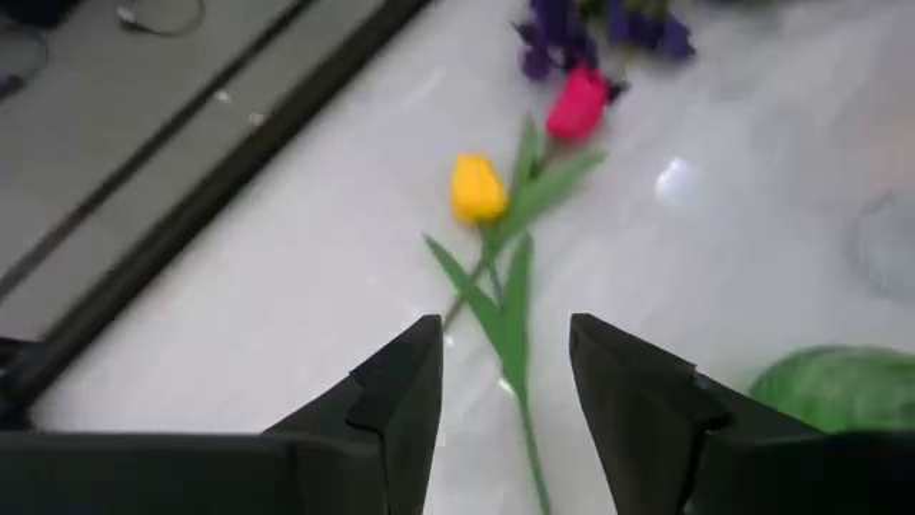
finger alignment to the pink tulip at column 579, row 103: right: 6.3 cm and up: 5.0 cm
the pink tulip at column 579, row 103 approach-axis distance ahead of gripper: 20.9 cm
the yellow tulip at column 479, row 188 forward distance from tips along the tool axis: 18.7 cm
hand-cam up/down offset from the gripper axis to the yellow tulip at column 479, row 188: up: 0.1 cm
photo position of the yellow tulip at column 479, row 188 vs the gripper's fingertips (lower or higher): higher
